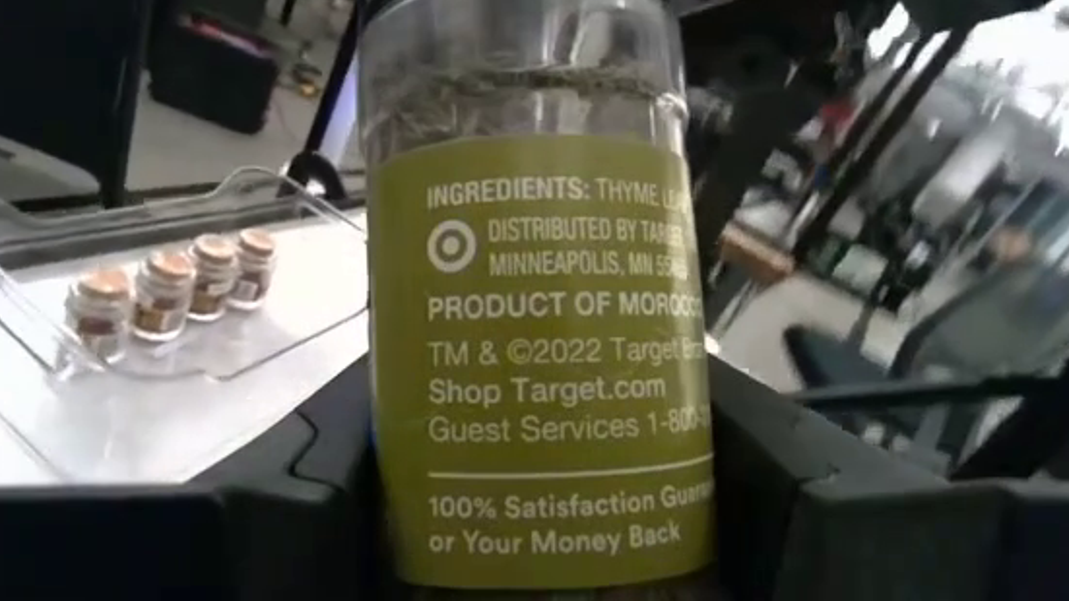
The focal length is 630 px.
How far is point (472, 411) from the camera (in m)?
0.065
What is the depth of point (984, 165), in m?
3.041
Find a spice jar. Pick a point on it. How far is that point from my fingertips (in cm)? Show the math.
Where the fingertips would meet: at (532, 367), depth ≈ 11.0 cm
Spice jar: at (165, 274), depth ≈ 44.3 cm
Forward = object depth − fingertip depth = 44.3 − 11.0 = 33.3 cm
Right of the fingertips ≈ -22.8 cm
Down from the fingertips ≈ -0.7 cm
Straight-line distance = √(forward² + right² + down²) = √(33.3² + (-22.8)² + (-0.7)²) = 40.4 cm
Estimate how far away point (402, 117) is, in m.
0.075
